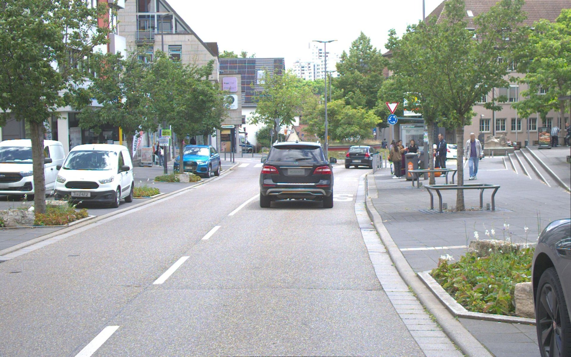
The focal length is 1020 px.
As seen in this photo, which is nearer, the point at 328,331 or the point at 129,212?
the point at 328,331

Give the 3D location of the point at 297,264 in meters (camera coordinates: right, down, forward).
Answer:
(0.19, 1.22, 14.02)

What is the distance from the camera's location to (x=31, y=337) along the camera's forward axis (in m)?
8.61

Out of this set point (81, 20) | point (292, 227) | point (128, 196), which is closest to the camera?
point (292, 227)

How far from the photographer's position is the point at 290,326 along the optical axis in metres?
9.20

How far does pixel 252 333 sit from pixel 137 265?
18.2ft

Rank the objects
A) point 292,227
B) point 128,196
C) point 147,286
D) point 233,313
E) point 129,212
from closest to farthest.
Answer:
point 233,313 < point 147,286 < point 292,227 < point 129,212 < point 128,196

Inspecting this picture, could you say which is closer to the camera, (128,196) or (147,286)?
(147,286)

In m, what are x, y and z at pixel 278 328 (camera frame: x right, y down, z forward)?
(-0.04, 1.34, 8.95)

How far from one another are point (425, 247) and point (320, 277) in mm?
3602

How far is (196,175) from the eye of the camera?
45714 mm

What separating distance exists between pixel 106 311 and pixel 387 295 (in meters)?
3.10

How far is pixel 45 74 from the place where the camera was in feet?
66.6

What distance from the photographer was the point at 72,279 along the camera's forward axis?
12736mm

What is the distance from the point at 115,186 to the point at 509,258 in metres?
17.7

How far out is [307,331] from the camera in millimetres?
8907

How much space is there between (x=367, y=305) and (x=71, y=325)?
3.03 meters

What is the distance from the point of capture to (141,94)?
3341 centimetres

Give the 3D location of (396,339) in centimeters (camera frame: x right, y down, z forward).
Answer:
(95, 138, 857)

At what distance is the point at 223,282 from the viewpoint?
12252 millimetres

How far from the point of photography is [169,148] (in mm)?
62378

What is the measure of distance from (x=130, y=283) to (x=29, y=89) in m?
10.2

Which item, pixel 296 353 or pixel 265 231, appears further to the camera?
pixel 265 231
